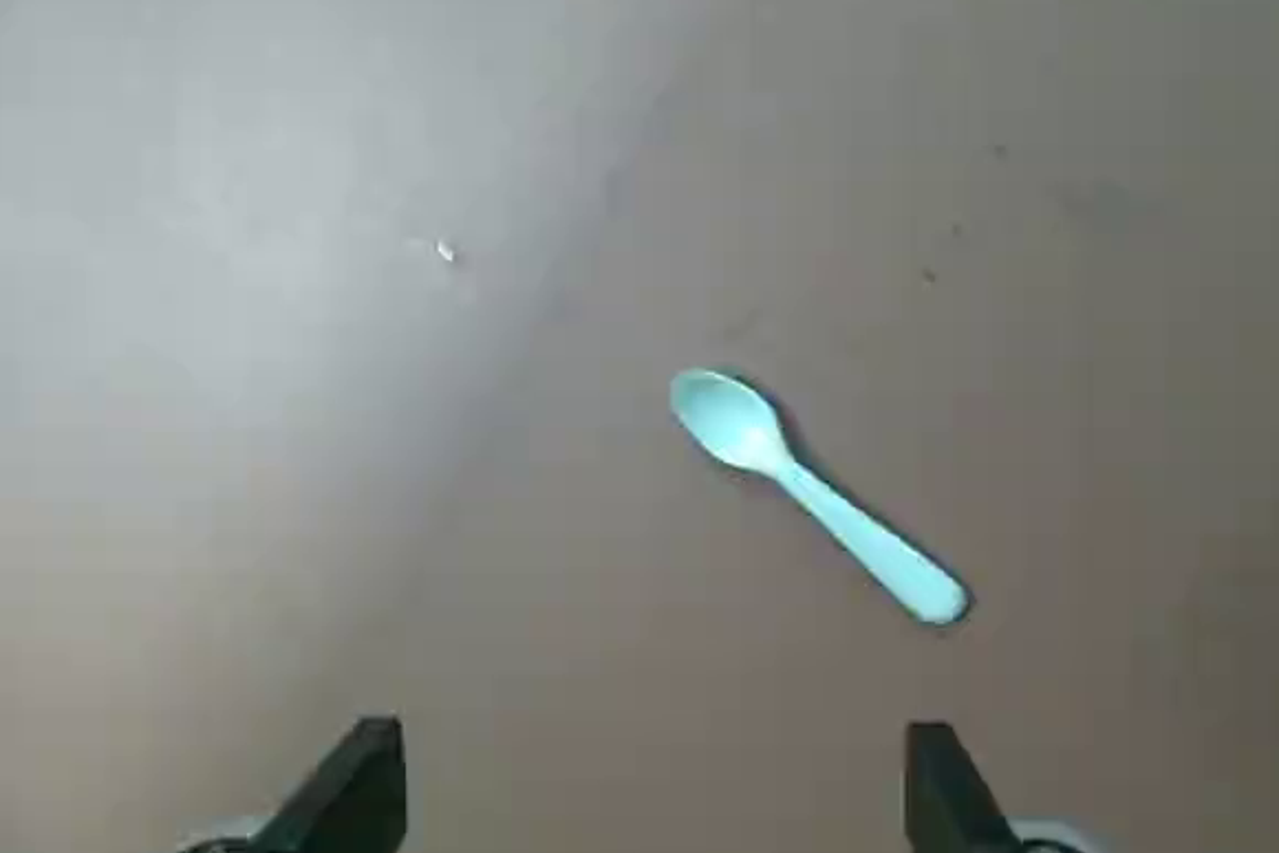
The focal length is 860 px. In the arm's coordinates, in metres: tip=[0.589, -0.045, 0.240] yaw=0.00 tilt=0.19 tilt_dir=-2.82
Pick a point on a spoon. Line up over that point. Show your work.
Spoon: at (722, 415)
Spot straight below the gripper: (784, 462)
Gap right in the picture ≈ -0.028 m
Gap up in the picture ≈ 0.021 m
Picture right, in the arm's axes = (cos(yaw), sin(yaw)) = (cos(0.00), sin(0.00)) = (1.000, 0.000)
Picture up, in the arm's axes = (-sin(yaw), cos(yaw)) = (0.000, 1.000)
Move = gap right · picture right + gap up · picture up = -0.028 · (1.000, 0.000) + 0.021 · (0.000, 1.000) = (-0.028, 0.021) m
New position = tip + move = (0.589, -0.045) + (-0.028, 0.021) = (0.561, -0.024) m
Length of the move = √((-0.028)² + 0.021²) = 0.035 m
Lined up already (within 0.02 m)? 0.035 ≥ 0.02, so no
